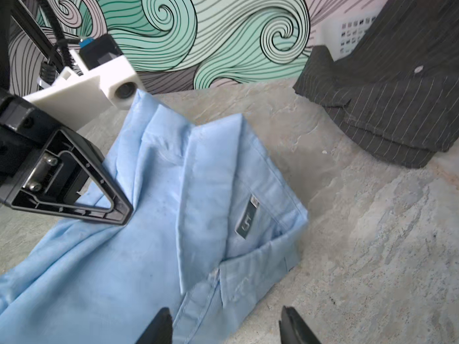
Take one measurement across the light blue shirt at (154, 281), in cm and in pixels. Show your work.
Physical size: about 18.6 cm
Edges: (72, 219), (228, 337)
Apparent size = sqrt((228 - 72)^2 + (337 - 219)^2) = 196 px
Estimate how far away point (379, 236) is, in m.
0.296
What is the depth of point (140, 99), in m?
0.173
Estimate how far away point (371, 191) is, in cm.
33.5
